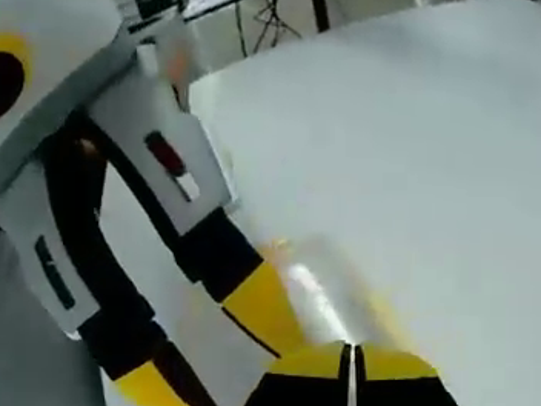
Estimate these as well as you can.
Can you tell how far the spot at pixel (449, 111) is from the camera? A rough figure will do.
335 millimeters.

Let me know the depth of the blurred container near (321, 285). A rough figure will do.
240 millimeters.

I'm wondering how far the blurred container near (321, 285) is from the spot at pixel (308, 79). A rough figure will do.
355 millimeters.

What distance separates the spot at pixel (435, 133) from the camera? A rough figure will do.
315 millimeters.

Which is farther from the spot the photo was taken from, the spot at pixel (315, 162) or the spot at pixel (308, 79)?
The spot at pixel (308, 79).

